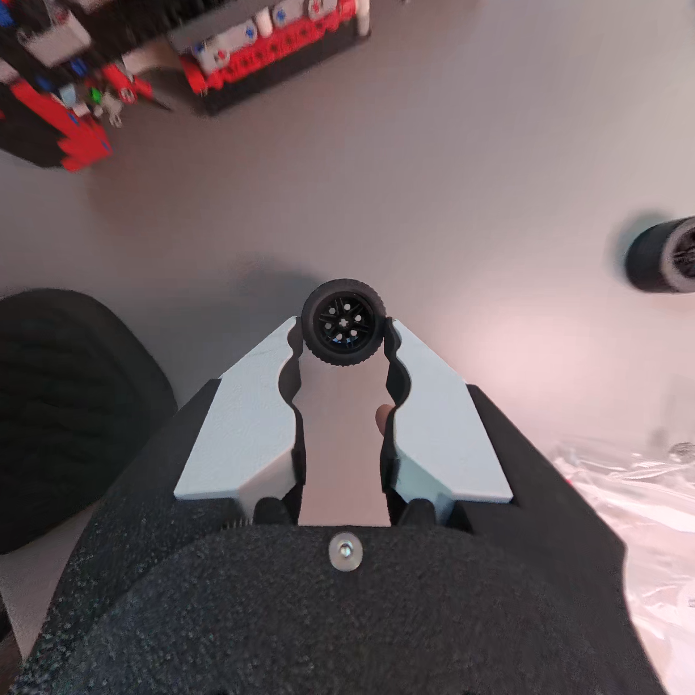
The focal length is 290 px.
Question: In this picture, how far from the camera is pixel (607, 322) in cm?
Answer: 19.5 centimetres

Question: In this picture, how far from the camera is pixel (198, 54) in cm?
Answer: 13.3 centimetres

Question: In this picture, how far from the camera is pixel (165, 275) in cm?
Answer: 18.0 centimetres

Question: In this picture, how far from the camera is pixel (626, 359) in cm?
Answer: 19.9 centimetres

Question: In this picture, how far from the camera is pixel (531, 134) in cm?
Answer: 17.3 centimetres

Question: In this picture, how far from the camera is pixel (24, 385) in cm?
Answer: 16.8 centimetres

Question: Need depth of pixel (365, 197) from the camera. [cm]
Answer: 17.6 centimetres

